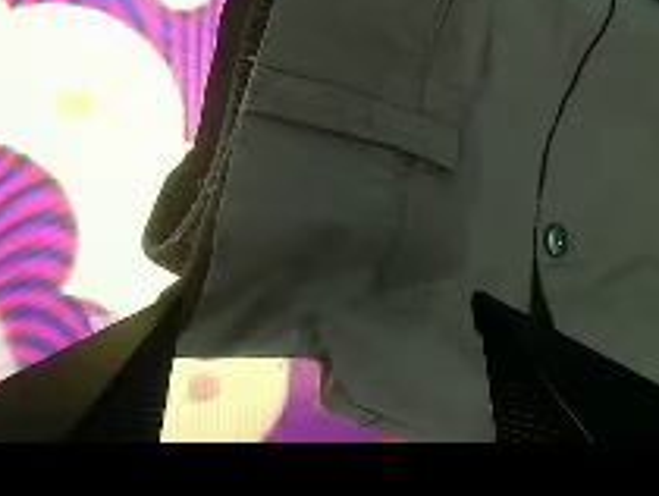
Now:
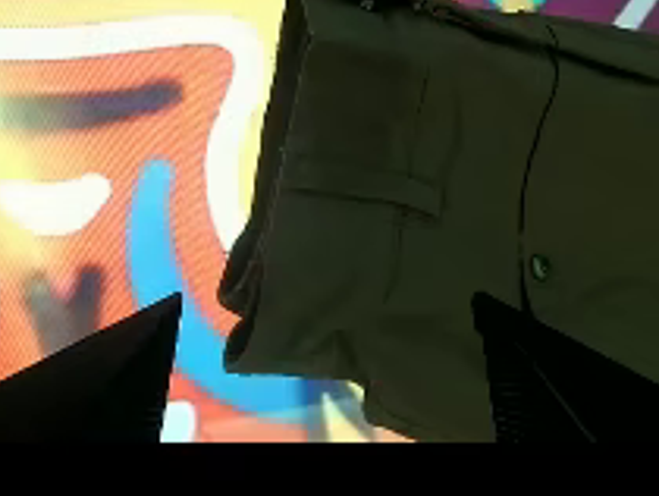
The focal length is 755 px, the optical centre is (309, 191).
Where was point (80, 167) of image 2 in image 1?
out of view
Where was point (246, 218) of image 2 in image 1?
[187, 142]
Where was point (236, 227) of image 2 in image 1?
[174, 153]
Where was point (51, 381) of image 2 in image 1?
on the gripper
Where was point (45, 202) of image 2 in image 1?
out of view
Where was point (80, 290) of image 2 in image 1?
out of view
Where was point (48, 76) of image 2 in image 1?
out of view
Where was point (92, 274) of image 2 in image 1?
out of view
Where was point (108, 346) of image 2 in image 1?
on the gripper
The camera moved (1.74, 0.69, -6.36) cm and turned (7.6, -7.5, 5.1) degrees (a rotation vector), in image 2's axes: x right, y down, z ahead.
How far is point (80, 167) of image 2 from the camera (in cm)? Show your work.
In image 1: out of view, so can't triangulate
Estimated depth: about 27.1 cm
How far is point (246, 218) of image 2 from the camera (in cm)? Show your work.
In image 1: (187, 142)
Lens distortion: small
With the camera's turn undone = (187, 142) rotated by (-7.6, 7.5, -5.1) degrees = (287, 249)
Parallax in x = 287 - 246 = 41 px
Pixels from centre = 287 - 309 = -22 px
Depth = (focal length * move right - pixels from centre * move ahead) / parallax = (755 * 1.74 - (-22) * (-6.36)) / 41 = (1313.7 - 139.92) / 41 = 1173.78 / 41 = 28.6 cm
